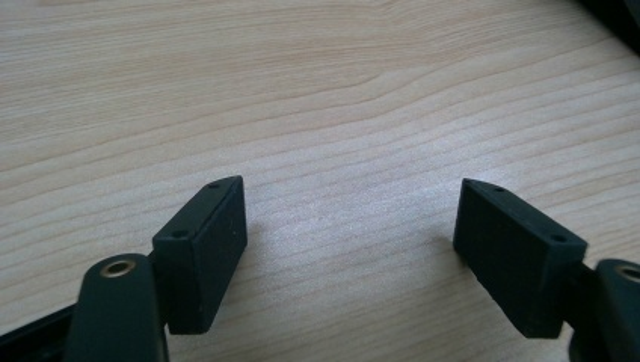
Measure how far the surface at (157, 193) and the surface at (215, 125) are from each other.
The real-world distance between the surface at (157, 193) and the surface at (215, 125) is approximately 3.5 cm.

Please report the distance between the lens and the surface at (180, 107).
The surface at (180, 107) is at a depth of 13.8 cm.

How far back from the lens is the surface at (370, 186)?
The picture puts the surface at (370, 186) at a depth of 12.2 cm.

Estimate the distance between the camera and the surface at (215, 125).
The surface at (215, 125) has a depth from the camera of 13.4 cm.

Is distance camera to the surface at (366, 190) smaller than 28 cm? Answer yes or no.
Yes

